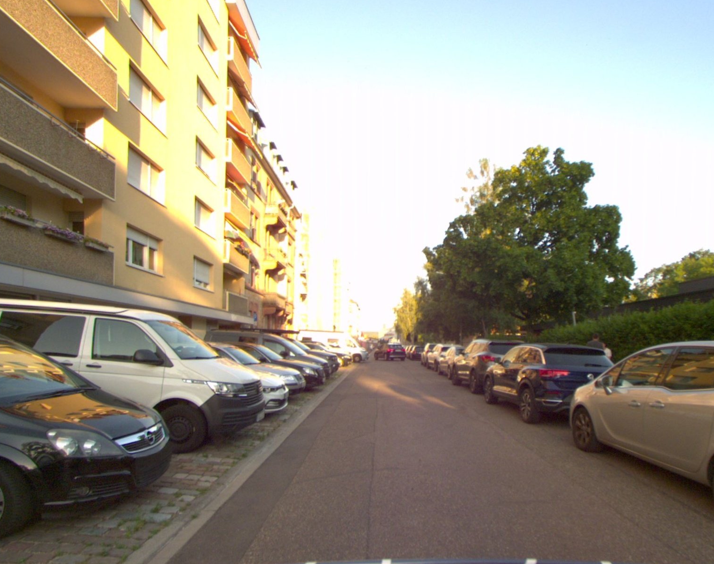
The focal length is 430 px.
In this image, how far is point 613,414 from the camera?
15.9 feet

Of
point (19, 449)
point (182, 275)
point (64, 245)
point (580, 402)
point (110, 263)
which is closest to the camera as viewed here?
point (19, 449)

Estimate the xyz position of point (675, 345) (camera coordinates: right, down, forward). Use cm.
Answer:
(883, 171, 1112)

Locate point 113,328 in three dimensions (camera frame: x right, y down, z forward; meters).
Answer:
(-3.33, 0.66, 6.11)

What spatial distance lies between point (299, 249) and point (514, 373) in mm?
37801

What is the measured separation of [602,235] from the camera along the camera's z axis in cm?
2148

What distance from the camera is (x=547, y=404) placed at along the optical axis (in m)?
7.02

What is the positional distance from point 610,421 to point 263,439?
553 centimetres

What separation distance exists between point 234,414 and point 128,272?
11236 mm

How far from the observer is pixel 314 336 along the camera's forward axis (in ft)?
115

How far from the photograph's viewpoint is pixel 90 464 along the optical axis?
11.4ft

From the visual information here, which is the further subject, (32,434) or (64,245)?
(64,245)

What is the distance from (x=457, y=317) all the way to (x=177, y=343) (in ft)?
110

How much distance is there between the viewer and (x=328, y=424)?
8635 mm

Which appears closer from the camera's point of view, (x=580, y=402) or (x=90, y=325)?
(x=580, y=402)

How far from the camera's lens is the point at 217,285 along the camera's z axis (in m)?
23.0

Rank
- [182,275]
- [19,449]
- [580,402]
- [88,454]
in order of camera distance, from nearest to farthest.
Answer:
[19,449] → [88,454] → [580,402] → [182,275]

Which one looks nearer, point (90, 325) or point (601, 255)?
point (90, 325)

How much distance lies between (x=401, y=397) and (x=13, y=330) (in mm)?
8951

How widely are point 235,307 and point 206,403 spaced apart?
1938 centimetres

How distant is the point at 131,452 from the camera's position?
12.8ft

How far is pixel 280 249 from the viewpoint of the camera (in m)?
33.0

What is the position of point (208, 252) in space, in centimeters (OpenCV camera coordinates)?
(-719, -134, 2201)
